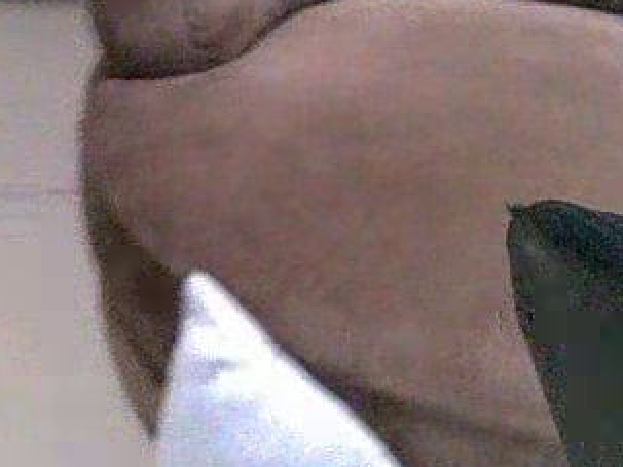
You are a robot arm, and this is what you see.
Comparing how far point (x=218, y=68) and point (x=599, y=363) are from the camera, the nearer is point (x=599, y=363).
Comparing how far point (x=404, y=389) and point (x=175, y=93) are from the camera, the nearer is point (x=404, y=389).
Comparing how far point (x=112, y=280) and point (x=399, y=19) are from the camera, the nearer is point (x=112, y=280).
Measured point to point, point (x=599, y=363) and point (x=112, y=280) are 65.3 cm apart.
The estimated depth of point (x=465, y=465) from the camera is 59.7 cm.
